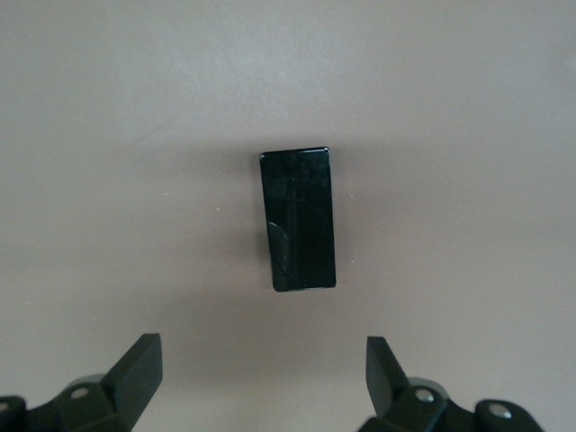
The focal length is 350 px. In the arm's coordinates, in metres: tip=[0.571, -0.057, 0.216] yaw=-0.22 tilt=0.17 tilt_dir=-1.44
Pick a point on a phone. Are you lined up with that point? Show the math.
Phone: at (297, 184)
Going straight down, the gripper lands at: (265, 219)
Gap right in the image ~ 0.033 m
Gap up in the image ~ 0.037 m
Image right, in the arm's axes = (cos(yaw), sin(yaw)) = (cos(-0.22), sin(-0.22)) = (0.976, -0.218)
Image up, in the arm's axes = (-sin(yaw), cos(yaw)) = (0.218, 0.976)
Move = gap right * image right + gap up * image up = 0.033 * (0.976, -0.218) + 0.037 * (0.218, 0.976) = (0.040, 0.029) m
Target = tip + move = (0.571, -0.057) + (0.040, 0.029) = (0.611, -0.028) m
Length of the move = sqrt(0.040**2 + 0.029**2) = 0.049 m
Lined up (within 0.02 m)? 0.049 >= 0.02, so no
